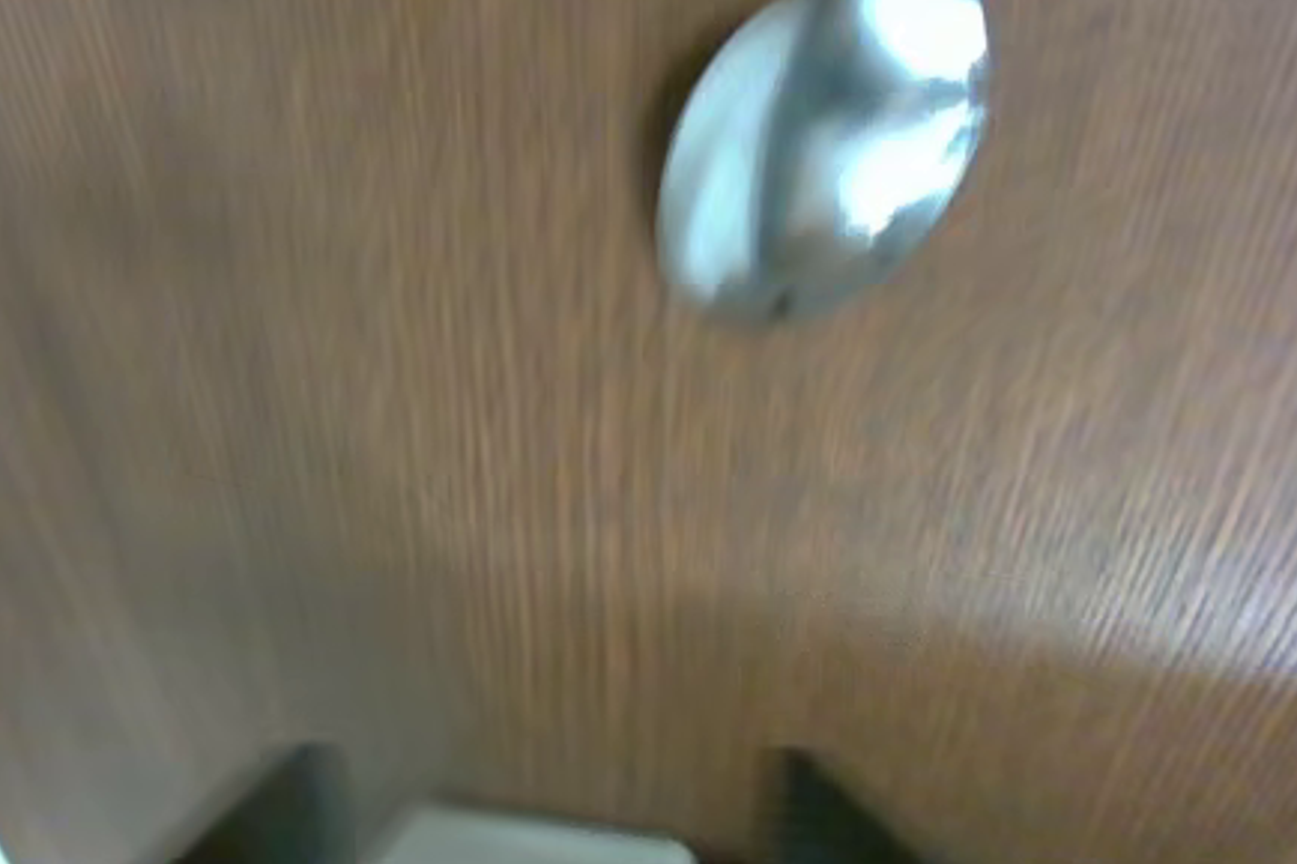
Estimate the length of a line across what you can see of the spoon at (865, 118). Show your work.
Actual size ≈ 4.3 cm
Endpoints: (735, 35), (962, 180)
Size in the image = sqrt((962 - 735)^2 + (180 - 35)^2) = 269 px
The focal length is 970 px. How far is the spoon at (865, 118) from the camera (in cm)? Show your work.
Distance from the camera = focal length * actual size / size in the image = 970 * 4.3 / 269 = 15.5 cm
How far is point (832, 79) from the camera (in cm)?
15.0
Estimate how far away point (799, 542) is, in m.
0.199
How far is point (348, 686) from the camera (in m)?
0.260
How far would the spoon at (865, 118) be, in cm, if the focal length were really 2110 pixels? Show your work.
Distance from the camera = focal length * actual size / size in the image = 2110 * 4.3 / 269 = 33.7 cm
